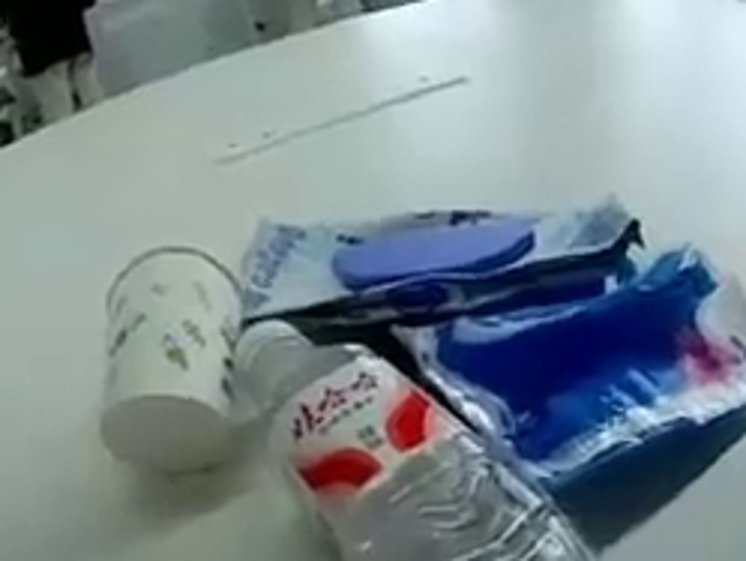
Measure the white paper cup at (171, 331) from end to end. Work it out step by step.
Real size ≈ 9.7 cm
Opposite edges: (167, 469), (175, 247)
Apparent size = sqrt((175 - 167)^2 + (469 - 247)^2) = 222 px
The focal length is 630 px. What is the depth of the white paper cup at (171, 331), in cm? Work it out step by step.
Depth = focal length * real size / apparent size = 630 * 9.7 / 222 = 27.5 cm
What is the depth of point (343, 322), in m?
0.27
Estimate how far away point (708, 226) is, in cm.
32.0
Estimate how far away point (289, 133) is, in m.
0.59
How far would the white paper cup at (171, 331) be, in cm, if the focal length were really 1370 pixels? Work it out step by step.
Depth = focal length * real size / apparent size = 1370 * 9.7 / 222 = 59.9 cm
